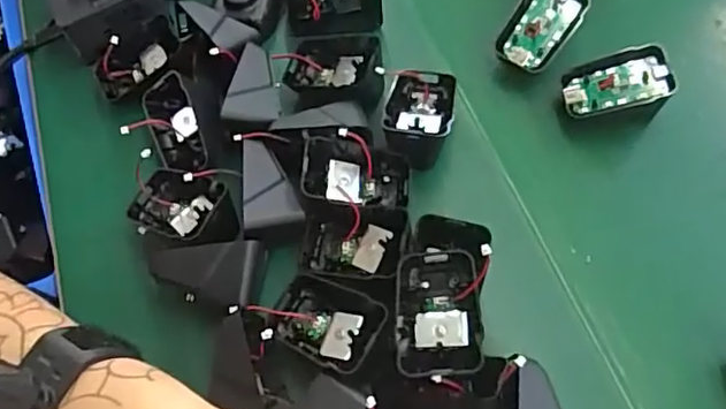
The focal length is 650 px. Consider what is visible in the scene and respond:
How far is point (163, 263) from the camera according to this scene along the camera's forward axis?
37.7cm

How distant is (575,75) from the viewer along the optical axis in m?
0.46

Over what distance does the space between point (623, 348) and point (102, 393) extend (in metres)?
0.30

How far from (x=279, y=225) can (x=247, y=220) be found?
22mm

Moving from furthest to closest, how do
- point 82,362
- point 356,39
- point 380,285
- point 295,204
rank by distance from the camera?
point 356,39, point 295,204, point 380,285, point 82,362

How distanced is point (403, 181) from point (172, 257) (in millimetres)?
152

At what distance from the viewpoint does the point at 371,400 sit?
32.4 cm

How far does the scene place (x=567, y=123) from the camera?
0.47 m

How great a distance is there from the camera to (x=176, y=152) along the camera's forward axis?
1.470ft

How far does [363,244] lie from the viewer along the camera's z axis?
401 mm

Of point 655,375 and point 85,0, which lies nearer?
point 655,375

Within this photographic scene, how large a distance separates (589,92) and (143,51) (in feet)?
1.06

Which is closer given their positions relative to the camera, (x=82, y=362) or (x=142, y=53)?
(x=82, y=362)

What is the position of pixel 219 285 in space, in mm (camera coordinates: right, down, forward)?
(-84, 47, 374)

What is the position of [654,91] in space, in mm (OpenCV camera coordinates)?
(194, -75, 433)

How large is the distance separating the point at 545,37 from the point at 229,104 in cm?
22.9

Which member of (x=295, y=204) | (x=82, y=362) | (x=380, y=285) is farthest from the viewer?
(x=295, y=204)

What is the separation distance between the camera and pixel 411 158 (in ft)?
1.38

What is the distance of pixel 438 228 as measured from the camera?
37.4cm

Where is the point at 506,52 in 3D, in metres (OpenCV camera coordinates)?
(0.104, -0.109, 0.467)

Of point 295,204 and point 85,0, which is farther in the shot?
point 85,0

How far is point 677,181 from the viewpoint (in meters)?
0.44

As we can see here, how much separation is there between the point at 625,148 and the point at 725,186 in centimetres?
6.7
